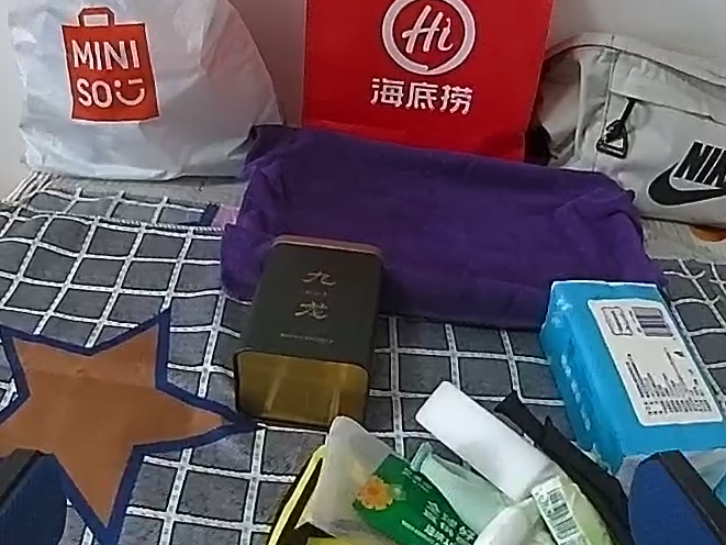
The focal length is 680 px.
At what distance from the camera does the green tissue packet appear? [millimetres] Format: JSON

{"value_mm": 331}

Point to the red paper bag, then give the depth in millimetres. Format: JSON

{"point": [433, 34], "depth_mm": 599}

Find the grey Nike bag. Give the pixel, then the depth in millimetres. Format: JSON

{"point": [691, 133], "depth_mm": 623}

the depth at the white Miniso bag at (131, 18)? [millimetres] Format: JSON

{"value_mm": 505}

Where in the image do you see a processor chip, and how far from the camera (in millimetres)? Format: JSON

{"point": null, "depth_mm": null}

